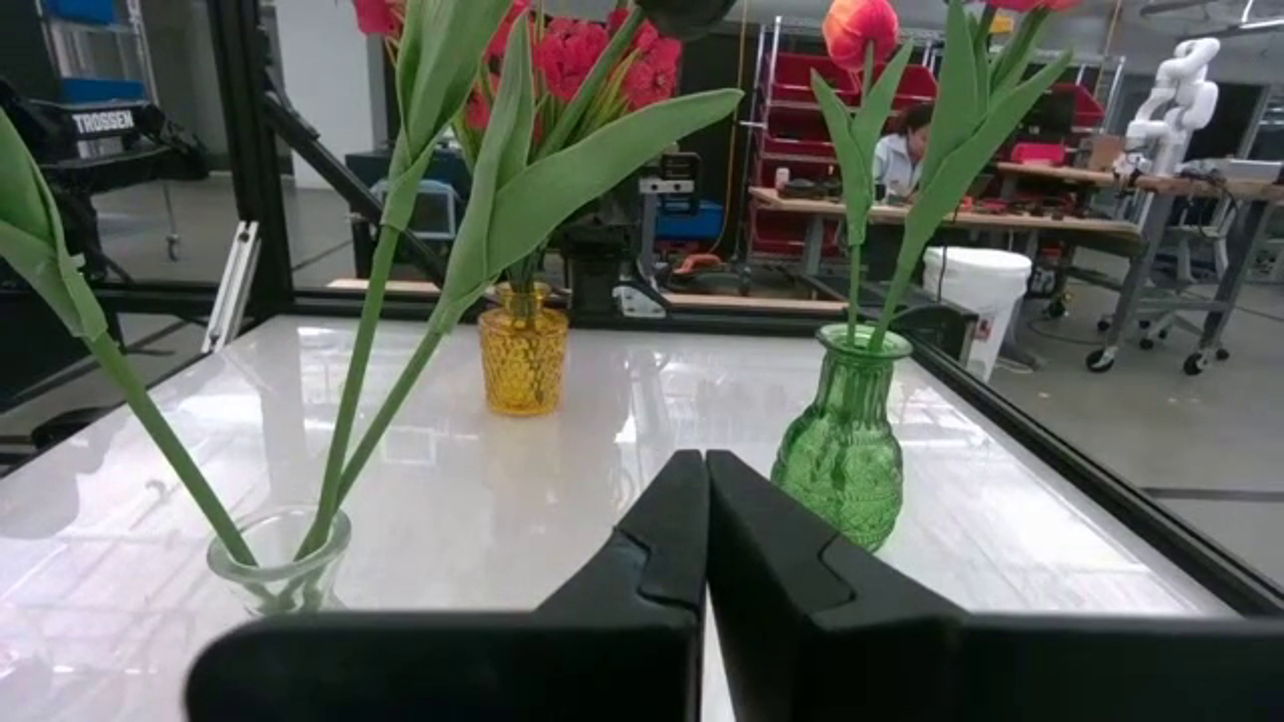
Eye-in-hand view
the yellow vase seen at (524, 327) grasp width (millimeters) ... 66
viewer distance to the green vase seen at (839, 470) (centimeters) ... 35.3
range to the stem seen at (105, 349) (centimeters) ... 14.1
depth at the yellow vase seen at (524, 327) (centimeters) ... 50.9
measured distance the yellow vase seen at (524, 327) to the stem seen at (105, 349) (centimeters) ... 37.0
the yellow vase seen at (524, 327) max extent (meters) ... 0.097
